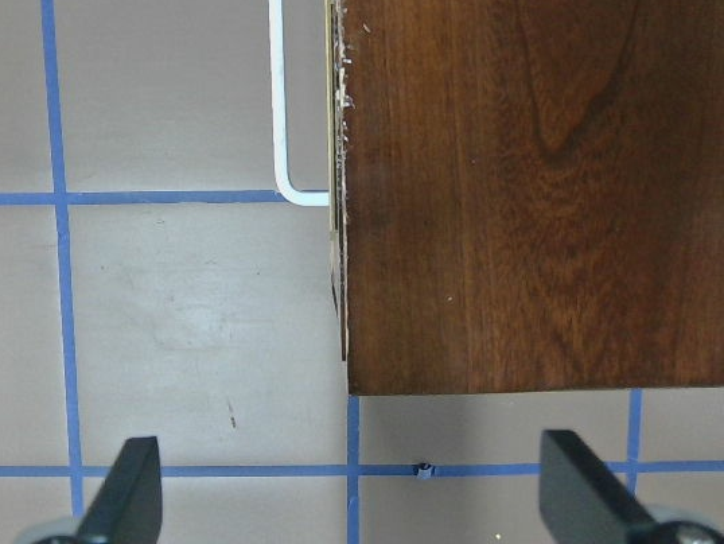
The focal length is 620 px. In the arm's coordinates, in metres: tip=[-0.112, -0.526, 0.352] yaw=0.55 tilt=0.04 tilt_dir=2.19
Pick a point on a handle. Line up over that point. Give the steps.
Handle: pixel (298, 197)
Spot straight below the gripper: (316, 260)
Gap right in the picture ≈ -0.012 m
Gap up in the picture ≈ 0.058 m
Picture right, in the arm's axes = (cos(yaw), sin(yaw)) = (cos(0.55), sin(0.55)) = (0.853, 0.523)
Picture up, in the arm's axes = (-sin(yaw), cos(yaw)) = (-0.523, 0.853)
Move = gap right · picture right + gap up · picture up = -0.012 · (0.853, 0.523) + 0.058 · (-0.523, 0.853) = (-0.041, 0.043) m
Target = tip + move = (-0.112, -0.526) + (-0.041, 0.043) = (-0.153, -0.483) m
Length of the move = √((-0.041)² + 0.043²) = 0.059 m
Lined up before the move (within 0.02 m)? 0.059 ≥ 0.02, so no
